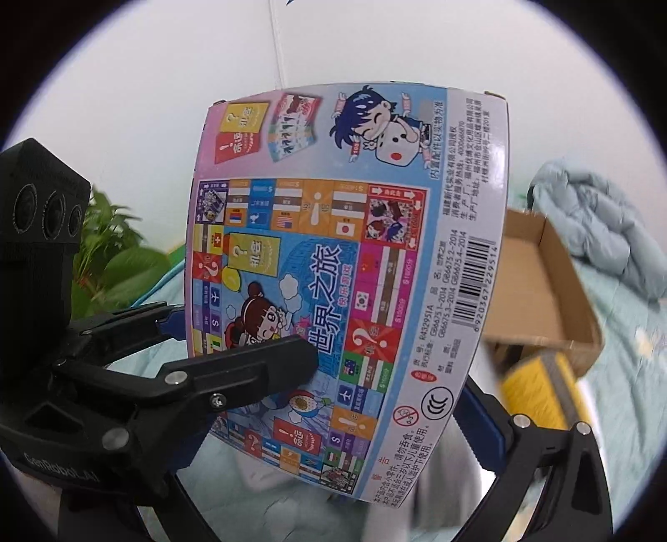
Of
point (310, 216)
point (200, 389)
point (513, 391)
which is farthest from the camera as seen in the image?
point (513, 391)

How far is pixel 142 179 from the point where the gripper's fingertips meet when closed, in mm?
842

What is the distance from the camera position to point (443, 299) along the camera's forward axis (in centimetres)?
7.6

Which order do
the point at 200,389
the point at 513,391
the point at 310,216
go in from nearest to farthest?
the point at 200,389, the point at 310,216, the point at 513,391

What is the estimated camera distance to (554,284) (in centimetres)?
34.6

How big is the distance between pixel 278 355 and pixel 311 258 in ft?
0.115

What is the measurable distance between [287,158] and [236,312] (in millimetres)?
66

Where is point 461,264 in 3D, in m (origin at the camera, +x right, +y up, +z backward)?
(0.038, 0.007, -0.072)

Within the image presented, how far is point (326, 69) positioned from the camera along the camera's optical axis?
85.2 cm

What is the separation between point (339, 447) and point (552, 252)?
1.709 feet

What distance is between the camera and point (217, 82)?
664 mm

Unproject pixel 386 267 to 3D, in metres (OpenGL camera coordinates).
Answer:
(0.016, 0.007, -0.081)

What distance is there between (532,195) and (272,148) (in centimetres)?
74.8

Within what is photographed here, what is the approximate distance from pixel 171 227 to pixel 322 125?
0.880 meters

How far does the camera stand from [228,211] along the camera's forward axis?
10.0cm

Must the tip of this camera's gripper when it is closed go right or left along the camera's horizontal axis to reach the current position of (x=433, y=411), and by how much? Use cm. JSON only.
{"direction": "right", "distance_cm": 3.4}

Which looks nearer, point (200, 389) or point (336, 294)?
point (200, 389)

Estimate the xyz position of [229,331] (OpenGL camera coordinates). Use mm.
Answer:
(-48, -19, -108)

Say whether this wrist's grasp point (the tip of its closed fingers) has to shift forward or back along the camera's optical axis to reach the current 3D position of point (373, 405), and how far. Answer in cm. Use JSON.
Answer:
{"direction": "back", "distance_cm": 4.1}

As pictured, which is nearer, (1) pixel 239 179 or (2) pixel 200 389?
(2) pixel 200 389

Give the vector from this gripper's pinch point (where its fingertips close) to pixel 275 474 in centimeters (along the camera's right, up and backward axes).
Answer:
(-6.2, -15.1, -7.8)

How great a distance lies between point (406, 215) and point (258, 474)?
0.887 feet

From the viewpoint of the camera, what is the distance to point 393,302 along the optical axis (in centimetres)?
8.2

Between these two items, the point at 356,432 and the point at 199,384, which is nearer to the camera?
the point at 199,384

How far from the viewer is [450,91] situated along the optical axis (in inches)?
2.54

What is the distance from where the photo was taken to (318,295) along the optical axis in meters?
0.090

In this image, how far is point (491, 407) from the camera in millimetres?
75
